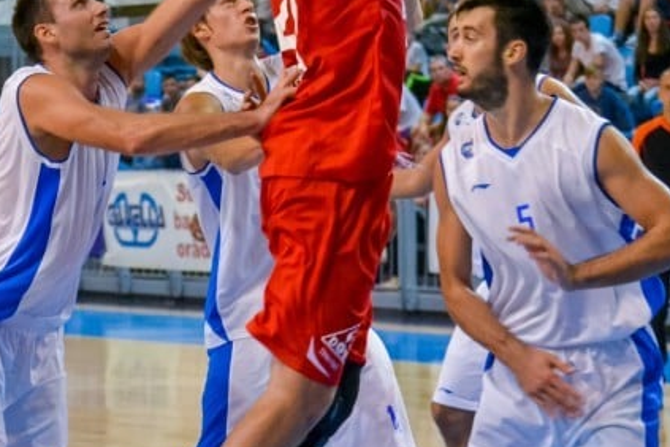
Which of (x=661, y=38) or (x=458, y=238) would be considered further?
(x=661, y=38)

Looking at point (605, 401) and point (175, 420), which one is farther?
point (175, 420)

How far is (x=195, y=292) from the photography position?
71.7 feet

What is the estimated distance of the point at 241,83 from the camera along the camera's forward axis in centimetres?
721

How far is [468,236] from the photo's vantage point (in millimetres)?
6106

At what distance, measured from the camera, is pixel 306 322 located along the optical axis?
5544mm

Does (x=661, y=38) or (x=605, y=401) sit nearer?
(x=605, y=401)

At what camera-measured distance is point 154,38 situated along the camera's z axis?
6331mm

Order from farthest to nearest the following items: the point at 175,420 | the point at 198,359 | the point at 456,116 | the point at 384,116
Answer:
1. the point at 198,359
2. the point at 175,420
3. the point at 456,116
4. the point at 384,116

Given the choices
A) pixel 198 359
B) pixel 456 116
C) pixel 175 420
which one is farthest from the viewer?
pixel 198 359

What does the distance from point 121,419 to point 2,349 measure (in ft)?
22.0

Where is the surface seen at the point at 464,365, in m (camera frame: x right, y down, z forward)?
(0.44, 0.48, 7.45)

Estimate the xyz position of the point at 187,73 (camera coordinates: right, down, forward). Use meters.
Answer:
(-1.79, -1.82, 26.21)

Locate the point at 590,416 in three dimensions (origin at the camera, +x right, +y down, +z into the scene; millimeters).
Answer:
(687, 518, 5882)

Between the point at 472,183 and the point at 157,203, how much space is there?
15.6 metres

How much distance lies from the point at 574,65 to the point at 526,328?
501 inches

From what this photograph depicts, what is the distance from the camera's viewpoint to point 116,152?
6.06 meters

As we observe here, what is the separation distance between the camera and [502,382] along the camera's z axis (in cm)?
598

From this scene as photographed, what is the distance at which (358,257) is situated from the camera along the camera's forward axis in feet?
18.3

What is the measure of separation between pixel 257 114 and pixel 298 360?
64 centimetres

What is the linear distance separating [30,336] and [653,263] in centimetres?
186

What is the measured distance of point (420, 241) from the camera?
19346 mm

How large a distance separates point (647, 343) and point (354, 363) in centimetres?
87
